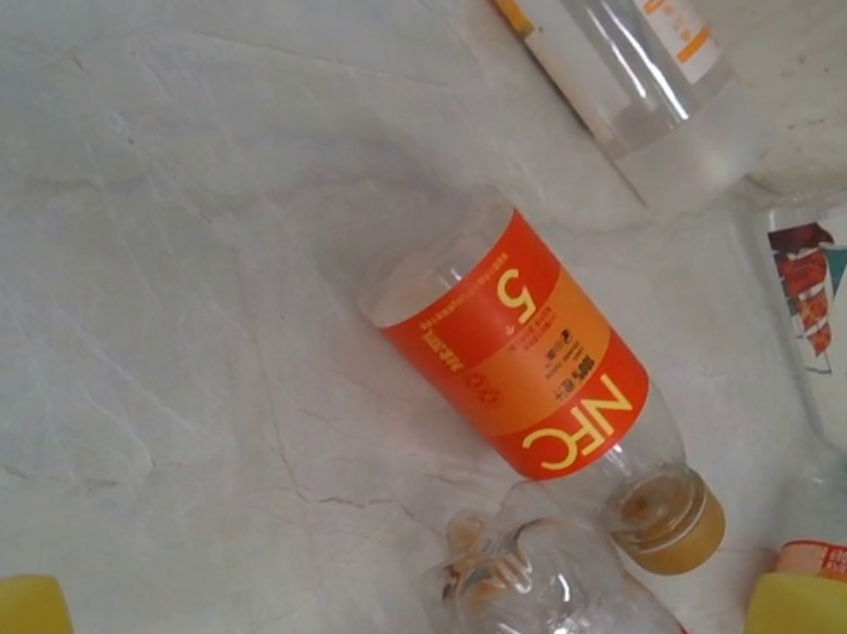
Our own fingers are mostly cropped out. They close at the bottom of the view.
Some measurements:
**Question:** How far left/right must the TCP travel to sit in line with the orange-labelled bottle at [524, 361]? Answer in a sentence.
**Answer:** The lateral shift required before the jaws line up with the orange-labelled bottle at [524, 361] is 3.6 centimetres right.

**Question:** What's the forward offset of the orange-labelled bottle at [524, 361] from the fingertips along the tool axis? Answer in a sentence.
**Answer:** The orange-labelled bottle at [524, 361] lies ahead of the gripper tips, along the gripper axis, by 11.1 centimetres.

